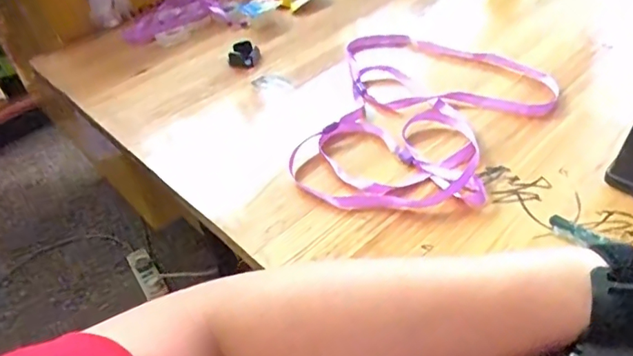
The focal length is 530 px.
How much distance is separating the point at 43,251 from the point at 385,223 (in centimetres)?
167.5

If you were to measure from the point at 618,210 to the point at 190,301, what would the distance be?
30.2cm

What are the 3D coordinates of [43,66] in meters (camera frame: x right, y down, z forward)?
(-0.427, -0.174, 0.824)

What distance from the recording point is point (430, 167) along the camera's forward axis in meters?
0.435

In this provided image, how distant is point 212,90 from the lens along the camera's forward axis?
2.051 feet

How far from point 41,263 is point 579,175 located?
1789 mm

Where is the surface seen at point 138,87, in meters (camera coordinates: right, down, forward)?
(-0.226, -0.115, 0.670)

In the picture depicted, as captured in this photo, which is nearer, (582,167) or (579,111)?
(582,167)

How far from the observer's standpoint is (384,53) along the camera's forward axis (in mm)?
604

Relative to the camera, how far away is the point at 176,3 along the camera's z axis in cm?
77.8

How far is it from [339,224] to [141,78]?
1.285 ft

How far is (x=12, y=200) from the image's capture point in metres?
1.801

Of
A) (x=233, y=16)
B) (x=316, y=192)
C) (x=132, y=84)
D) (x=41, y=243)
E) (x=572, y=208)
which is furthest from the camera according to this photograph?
(x=41, y=243)

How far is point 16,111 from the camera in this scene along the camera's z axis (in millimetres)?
1990

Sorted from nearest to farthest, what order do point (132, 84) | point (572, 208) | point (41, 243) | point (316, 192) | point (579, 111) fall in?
point (572, 208)
point (316, 192)
point (579, 111)
point (132, 84)
point (41, 243)

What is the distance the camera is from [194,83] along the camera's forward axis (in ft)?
2.120

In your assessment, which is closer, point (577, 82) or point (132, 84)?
point (577, 82)

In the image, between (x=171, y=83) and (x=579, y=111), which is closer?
(x=579, y=111)

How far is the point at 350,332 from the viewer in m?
0.271

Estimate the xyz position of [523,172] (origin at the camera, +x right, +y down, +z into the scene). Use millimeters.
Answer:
(165, -4, 421)

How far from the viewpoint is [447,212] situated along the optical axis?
399 mm

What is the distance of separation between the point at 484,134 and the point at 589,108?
0.101 m

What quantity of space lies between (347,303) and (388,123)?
25.5cm
